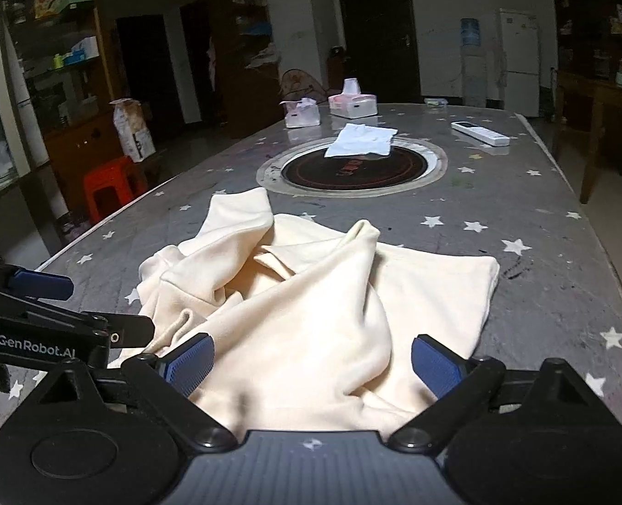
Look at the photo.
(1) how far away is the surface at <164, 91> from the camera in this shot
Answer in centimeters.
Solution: Its depth is about 432.4 cm.
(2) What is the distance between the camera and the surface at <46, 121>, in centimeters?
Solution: Looks like 157.3 cm.
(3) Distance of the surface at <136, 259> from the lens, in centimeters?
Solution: 36.8 cm from the camera.
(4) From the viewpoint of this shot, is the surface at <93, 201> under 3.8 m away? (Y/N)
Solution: Y.
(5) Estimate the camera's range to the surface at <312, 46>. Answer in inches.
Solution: 146.5 in.
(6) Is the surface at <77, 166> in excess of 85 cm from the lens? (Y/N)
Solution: Y.
